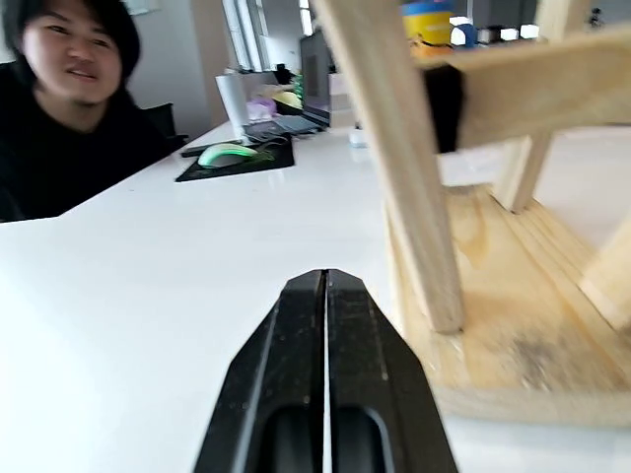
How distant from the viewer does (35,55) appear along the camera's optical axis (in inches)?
20.31

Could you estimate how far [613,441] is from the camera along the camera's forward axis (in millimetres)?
125

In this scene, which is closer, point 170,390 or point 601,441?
point 601,441

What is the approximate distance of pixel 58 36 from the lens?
1.696 feet

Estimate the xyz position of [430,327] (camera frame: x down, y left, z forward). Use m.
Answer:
(0.034, -0.053, 0.146)

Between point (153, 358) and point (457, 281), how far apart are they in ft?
0.621

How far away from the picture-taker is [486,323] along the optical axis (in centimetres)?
14.9

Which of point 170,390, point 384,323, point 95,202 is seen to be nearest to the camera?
point 384,323

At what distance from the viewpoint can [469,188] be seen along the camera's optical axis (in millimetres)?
331

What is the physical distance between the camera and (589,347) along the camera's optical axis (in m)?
0.142

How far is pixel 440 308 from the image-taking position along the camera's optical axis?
0.436 ft

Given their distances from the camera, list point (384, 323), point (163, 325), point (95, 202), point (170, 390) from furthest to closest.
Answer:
point (95, 202) > point (163, 325) > point (170, 390) > point (384, 323)

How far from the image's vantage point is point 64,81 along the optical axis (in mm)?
554

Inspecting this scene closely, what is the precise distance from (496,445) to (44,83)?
839 millimetres

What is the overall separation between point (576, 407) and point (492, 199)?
8.76 inches

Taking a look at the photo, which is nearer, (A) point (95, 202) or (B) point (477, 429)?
(B) point (477, 429)

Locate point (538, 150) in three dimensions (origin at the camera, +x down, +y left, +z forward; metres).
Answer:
(-0.087, -0.174, 0.241)

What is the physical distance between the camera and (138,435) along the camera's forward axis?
0.496 feet

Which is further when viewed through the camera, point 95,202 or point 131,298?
point 95,202

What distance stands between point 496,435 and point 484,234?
0.161 meters

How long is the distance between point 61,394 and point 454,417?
21.9cm

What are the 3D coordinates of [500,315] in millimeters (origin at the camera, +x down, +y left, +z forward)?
(29, -91, 153)

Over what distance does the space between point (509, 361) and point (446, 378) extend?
3.0 cm
